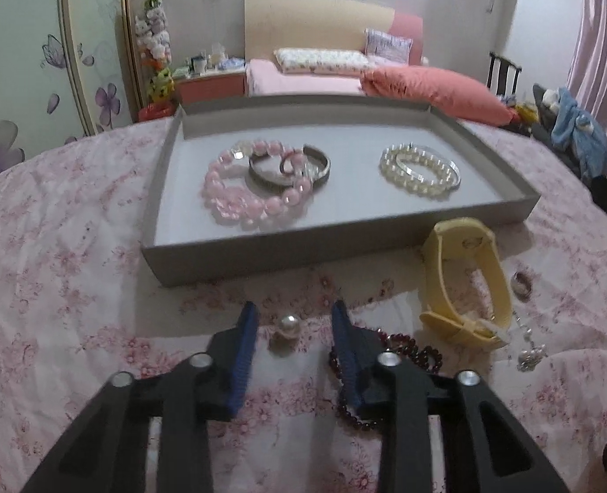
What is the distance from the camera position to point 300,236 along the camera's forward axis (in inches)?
5.29

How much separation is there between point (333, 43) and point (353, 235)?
214.8 centimetres

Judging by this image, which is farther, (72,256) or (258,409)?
(72,256)

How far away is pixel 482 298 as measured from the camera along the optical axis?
0.150 meters

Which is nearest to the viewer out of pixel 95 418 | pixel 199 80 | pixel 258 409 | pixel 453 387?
pixel 95 418

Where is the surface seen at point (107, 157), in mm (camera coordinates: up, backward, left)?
(99, -234, 219)

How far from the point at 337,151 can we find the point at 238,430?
0.776 ft

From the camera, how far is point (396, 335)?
129mm

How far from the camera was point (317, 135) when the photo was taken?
26.6 centimetres

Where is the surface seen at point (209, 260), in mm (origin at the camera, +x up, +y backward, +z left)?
(-7, -132, 48)

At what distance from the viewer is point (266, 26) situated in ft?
4.767

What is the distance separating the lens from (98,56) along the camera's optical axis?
90.8cm

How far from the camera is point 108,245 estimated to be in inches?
6.17

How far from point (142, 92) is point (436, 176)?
216.0 centimetres

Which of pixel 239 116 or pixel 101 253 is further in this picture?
pixel 239 116

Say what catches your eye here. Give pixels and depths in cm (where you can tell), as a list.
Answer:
- yellow strap band (464,291)
- floral pink cloth (54,287)
- dark red bead bracelet (404,345)
- band ring (522,286)
- pearl bracelet (418,170)
- shallow grey cardboard tray (343,247): 15.1 cm

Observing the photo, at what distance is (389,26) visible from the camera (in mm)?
1556

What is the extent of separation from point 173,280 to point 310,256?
0.078 metres
